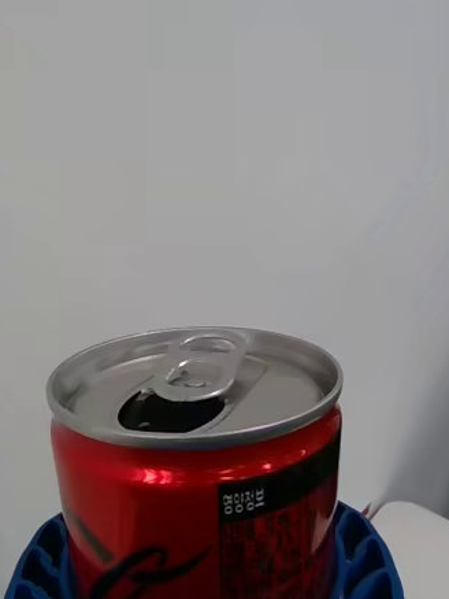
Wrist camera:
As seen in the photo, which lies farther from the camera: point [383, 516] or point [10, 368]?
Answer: point [383, 516]
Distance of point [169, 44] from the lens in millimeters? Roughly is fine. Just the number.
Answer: 241
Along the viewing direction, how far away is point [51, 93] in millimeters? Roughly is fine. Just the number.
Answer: 204
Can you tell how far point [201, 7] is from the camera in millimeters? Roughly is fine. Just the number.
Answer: 249
